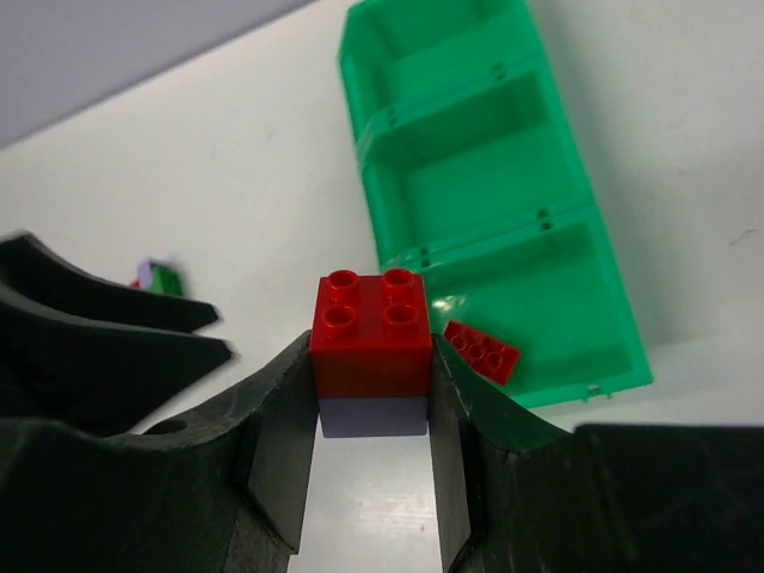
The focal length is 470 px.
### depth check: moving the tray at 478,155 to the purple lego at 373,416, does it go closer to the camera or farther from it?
closer

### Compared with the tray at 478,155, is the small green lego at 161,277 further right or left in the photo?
left

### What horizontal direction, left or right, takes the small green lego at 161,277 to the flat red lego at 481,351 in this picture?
right

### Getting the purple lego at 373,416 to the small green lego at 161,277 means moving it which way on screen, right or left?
left

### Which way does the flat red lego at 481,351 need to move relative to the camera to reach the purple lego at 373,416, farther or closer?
closer

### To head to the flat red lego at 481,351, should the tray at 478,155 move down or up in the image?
down

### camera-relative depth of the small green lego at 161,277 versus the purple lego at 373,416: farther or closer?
farther

